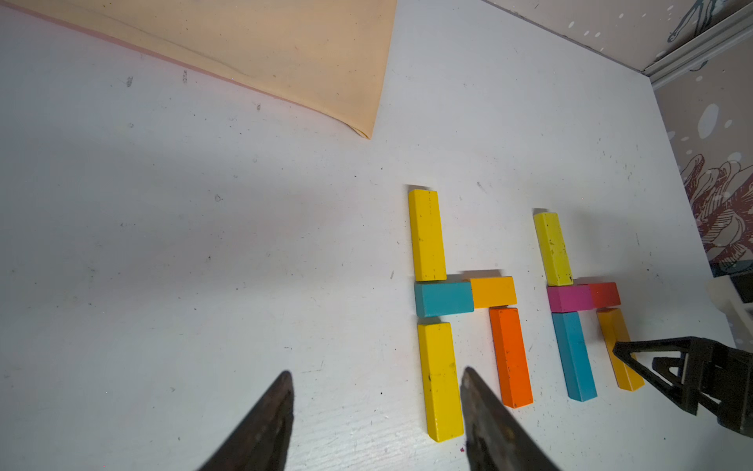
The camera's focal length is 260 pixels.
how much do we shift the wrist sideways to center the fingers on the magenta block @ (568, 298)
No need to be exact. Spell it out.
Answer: right: twenty-four centimetres
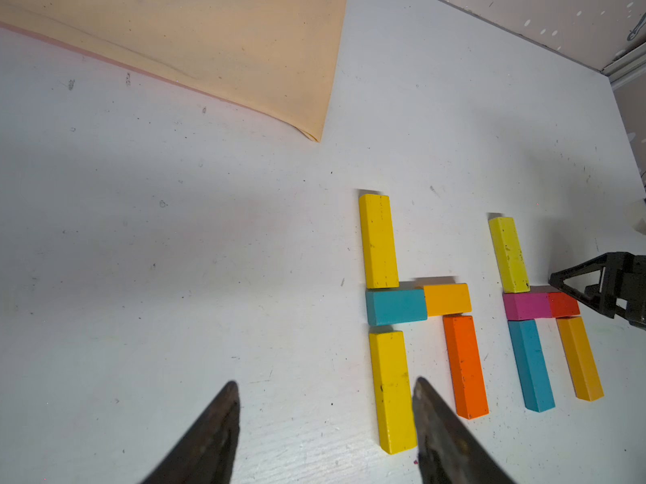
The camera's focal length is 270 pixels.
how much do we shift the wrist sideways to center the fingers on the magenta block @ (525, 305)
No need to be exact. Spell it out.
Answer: right: twenty-four centimetres
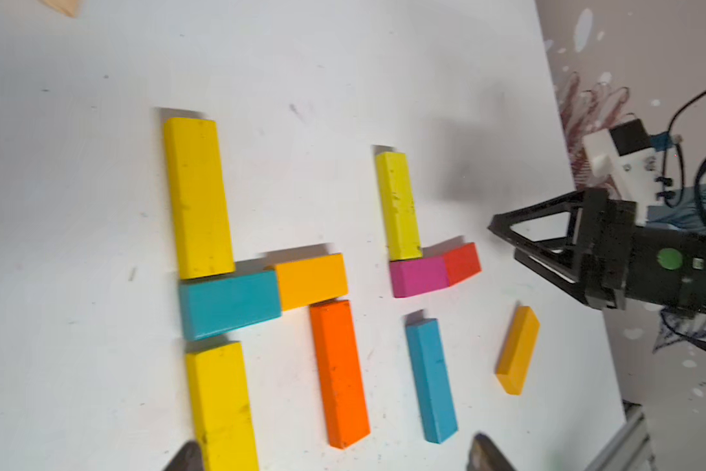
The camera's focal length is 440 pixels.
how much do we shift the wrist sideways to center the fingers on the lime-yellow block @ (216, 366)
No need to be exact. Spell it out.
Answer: left: seven centimetres
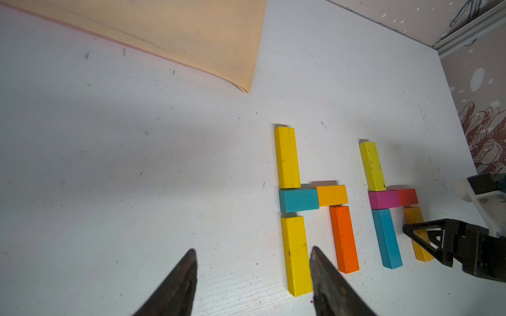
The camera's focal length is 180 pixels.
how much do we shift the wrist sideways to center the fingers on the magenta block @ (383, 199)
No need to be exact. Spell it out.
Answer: right: twenty-four centimetres
